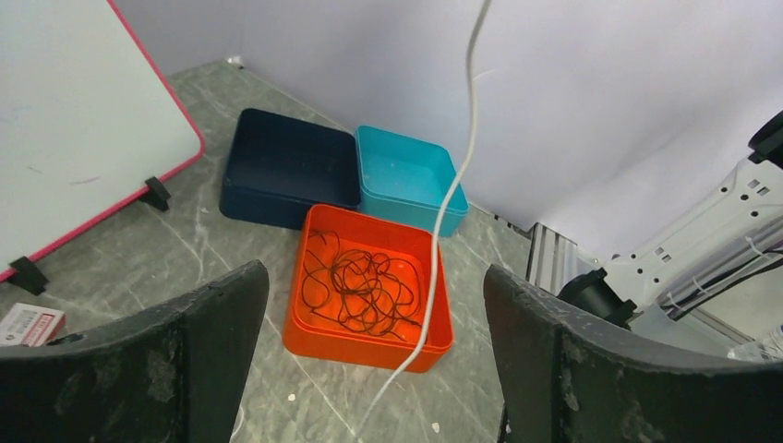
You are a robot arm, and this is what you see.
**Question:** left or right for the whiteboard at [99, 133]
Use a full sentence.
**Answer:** The side of the gripper that the whiteboard at [99, 133] is on is the left.

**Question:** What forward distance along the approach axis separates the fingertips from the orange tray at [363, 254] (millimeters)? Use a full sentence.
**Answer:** Along the gripper's pointing direction, the orange tray at [363, 254] lies ahead of the fingertips by 239 millimeters.

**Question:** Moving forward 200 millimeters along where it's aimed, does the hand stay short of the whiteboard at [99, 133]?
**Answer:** yes

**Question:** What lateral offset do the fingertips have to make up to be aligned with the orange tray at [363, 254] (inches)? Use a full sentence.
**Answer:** The sideways correction needed to align the end effector with the orange tray at [363, 254] is 1.3 inches left.

